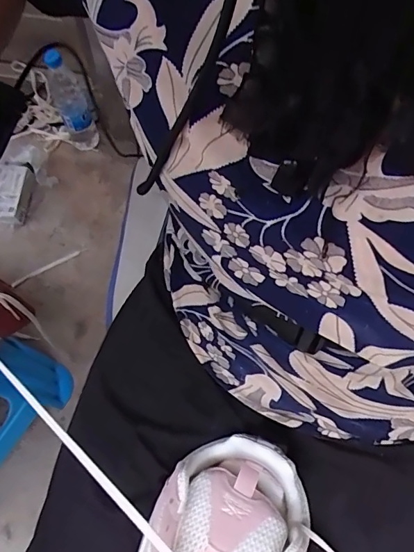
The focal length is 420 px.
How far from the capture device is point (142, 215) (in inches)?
22.22

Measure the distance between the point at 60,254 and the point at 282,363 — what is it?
714 mm

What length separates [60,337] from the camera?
2.656 feet

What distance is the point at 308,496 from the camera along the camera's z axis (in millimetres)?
347

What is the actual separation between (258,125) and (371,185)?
65mm

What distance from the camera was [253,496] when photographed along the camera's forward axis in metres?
0.32

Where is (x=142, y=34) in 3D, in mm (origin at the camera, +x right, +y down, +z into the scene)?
(-36, -133, 233)

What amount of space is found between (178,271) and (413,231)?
0.20 m

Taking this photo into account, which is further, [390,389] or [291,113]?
[390,389]

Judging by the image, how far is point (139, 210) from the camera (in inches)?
22.28

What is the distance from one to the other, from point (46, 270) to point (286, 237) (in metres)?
0.75

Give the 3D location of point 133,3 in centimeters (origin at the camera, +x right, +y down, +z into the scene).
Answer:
(-4.0, -14.8, 23.0)

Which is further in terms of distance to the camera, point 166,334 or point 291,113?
point 166,334

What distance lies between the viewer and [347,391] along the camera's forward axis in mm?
297

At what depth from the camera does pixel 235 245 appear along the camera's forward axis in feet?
0.85

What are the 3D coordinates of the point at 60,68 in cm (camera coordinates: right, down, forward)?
(-28.8, -40.7, 83.1)

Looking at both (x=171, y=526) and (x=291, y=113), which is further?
(x=171, y=526)

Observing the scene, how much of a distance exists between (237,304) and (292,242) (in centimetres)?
9.9

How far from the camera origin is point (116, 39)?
246 mm

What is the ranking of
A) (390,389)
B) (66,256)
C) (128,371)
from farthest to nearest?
(66,256)
(128,371)
(390,389)

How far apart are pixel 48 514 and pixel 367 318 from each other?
32.2cm

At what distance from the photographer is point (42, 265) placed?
885 mm

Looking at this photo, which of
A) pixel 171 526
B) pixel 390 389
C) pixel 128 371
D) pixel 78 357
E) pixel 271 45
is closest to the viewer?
pixel 271 45
